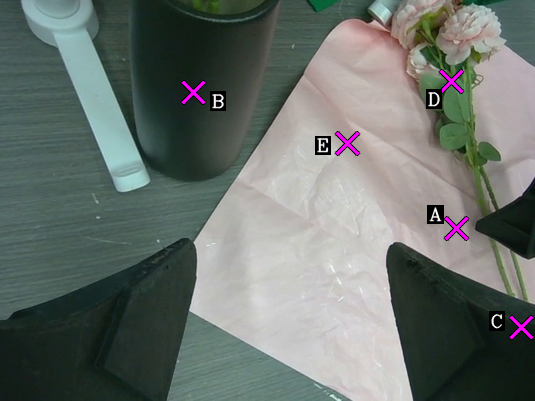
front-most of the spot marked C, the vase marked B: the spot marked C
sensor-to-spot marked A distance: 41.4 centimetres
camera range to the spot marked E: 40.0 centimetres
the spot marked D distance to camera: 41.9 centimetres
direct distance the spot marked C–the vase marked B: 20.1 centimetres
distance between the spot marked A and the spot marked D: 17.8 centimetres
